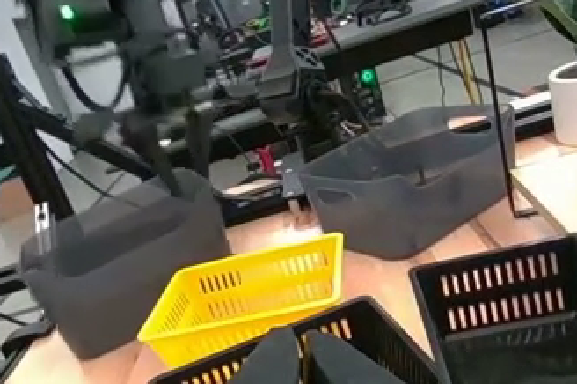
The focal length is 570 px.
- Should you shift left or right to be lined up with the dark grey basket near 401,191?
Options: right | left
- right
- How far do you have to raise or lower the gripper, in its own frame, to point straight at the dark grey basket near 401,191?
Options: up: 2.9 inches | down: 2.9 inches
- down: 2.9 inches
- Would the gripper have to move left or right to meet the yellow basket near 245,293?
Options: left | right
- left
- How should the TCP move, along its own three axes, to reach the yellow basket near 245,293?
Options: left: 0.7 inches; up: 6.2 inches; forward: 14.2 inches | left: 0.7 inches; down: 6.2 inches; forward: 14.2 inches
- left: 0.7 inches; down: 6.2 inches; forward: 14.2 inches
